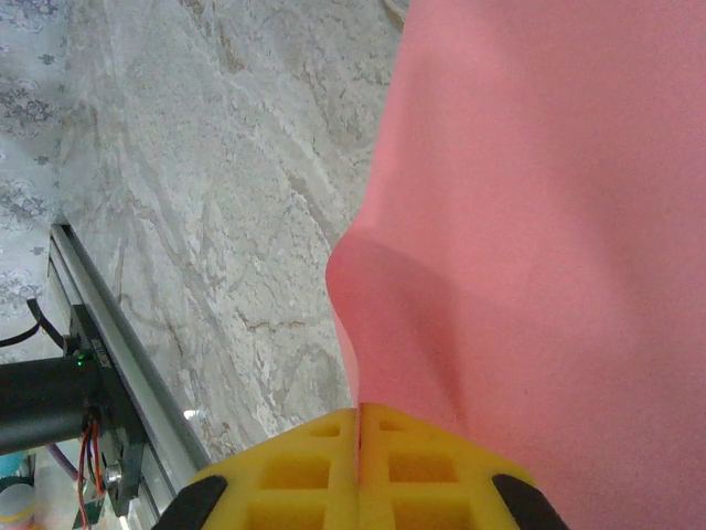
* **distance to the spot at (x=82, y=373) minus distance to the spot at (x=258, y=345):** 15.4 cm
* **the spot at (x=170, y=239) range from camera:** 23.0 cm
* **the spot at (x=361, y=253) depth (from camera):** 11.2 cm
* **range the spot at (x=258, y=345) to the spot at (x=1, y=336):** 58.3 cm
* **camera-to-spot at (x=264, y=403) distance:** 15.8 cm
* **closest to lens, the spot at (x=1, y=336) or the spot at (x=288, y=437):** the spot at (x=288, y=437)
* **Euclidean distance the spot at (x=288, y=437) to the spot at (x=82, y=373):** 30.8 cm
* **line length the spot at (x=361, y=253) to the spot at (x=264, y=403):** 8.0 cm
